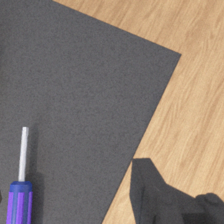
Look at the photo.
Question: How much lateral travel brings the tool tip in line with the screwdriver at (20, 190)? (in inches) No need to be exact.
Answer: The lateral shift required before the jaws line up with the screwdriver at (20, 190) is 2 in to the left.

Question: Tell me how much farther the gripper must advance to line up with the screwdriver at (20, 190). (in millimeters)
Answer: Along the gripper's pointing direction, the screwdriver at (20, 190) lies ahead of the fingertips by 86 mm.

